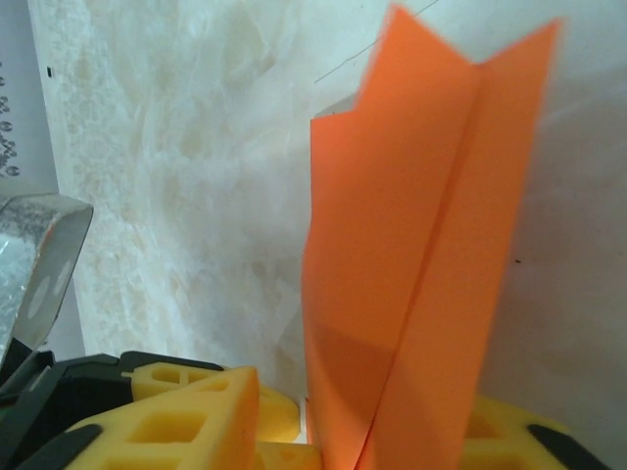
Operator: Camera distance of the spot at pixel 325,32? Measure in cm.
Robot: It's 11.0 cm away.
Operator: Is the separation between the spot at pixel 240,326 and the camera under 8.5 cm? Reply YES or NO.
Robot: NO.
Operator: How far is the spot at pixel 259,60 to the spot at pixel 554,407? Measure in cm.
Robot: Straight line: 13.2 cm.
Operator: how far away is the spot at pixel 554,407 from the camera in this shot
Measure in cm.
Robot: It's roughly 7.8 cm from the lens.
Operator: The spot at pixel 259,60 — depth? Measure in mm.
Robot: 135 mm from the camera.
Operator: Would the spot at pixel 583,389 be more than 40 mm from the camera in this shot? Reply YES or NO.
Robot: YES.
